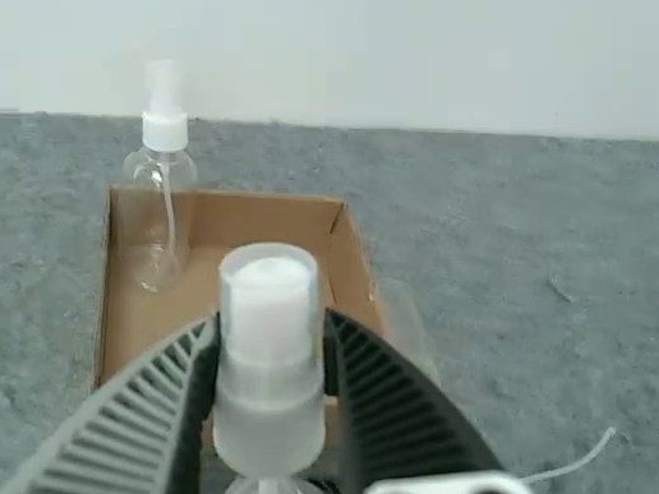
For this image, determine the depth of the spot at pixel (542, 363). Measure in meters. Approximately 0.468 m
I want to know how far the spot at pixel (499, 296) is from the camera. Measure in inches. Approximately 19.8 in
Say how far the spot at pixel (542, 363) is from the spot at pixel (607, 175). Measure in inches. Approximately 11.8 in
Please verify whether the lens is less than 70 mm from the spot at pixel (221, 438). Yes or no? No
